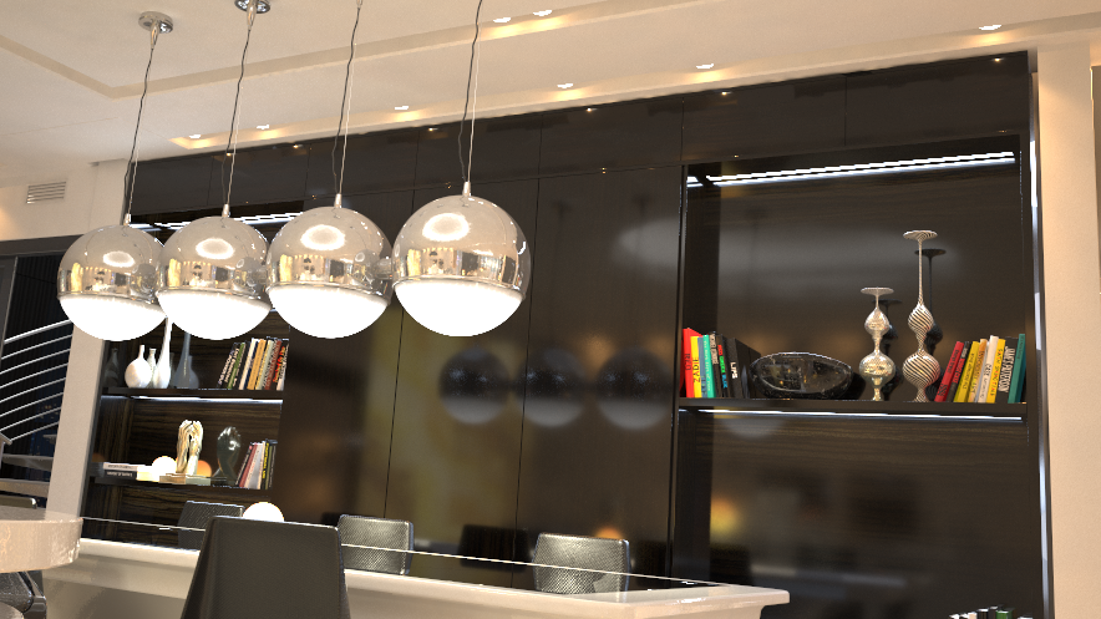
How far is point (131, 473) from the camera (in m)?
5.638
